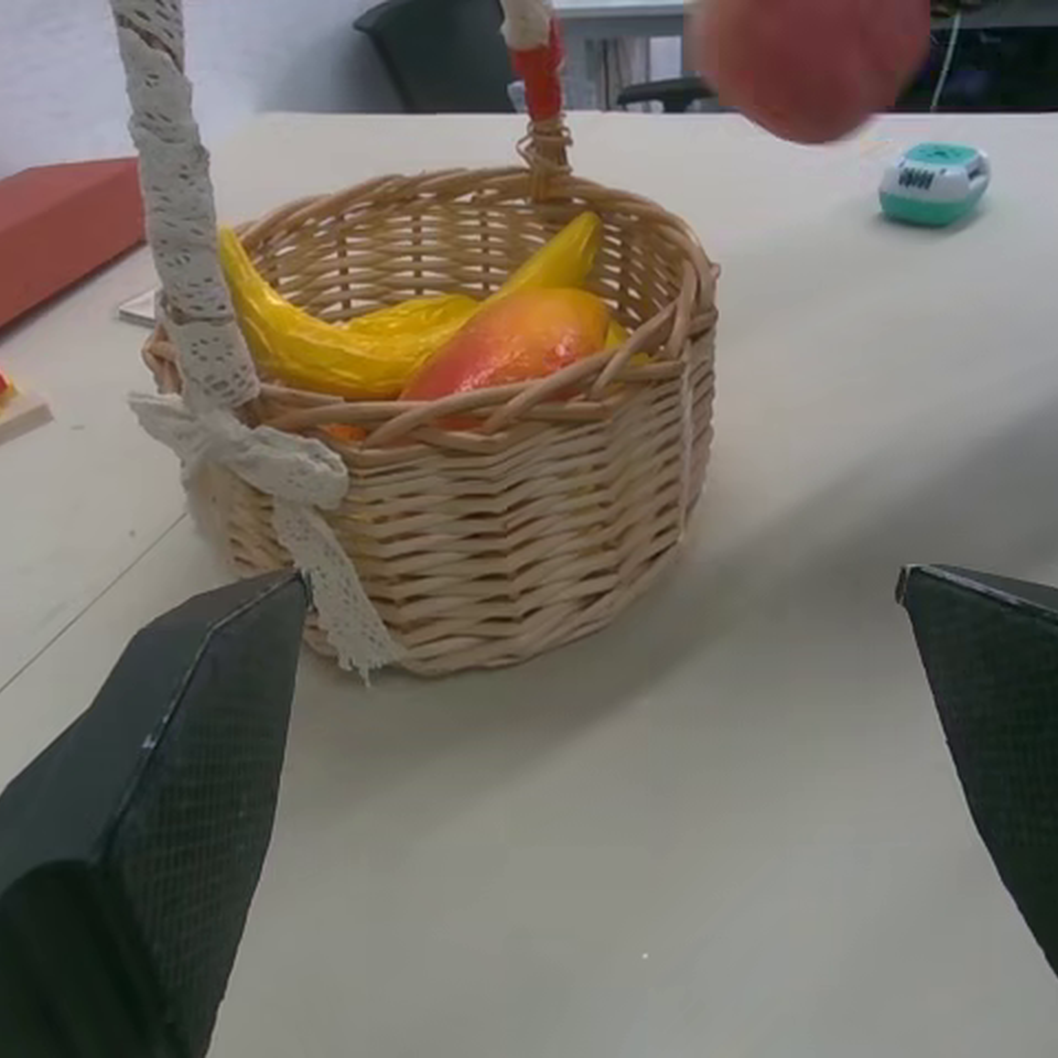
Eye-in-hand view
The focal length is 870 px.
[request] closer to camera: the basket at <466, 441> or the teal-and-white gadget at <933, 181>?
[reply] Looking at the basket at <466, 441> and the teal-and-white gadget at <933, 181>, the camera sits closer to the basket.
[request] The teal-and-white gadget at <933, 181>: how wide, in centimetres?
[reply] Side to side, the width of the teal-and-white gadget at <933, 181> is about 6.0 cm.
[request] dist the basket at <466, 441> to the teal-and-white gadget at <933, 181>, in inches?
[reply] Measured in 3D, the distance from the basket at <466, 441> to the teal-and-white gadget at <933, 181> is 16.1 in.
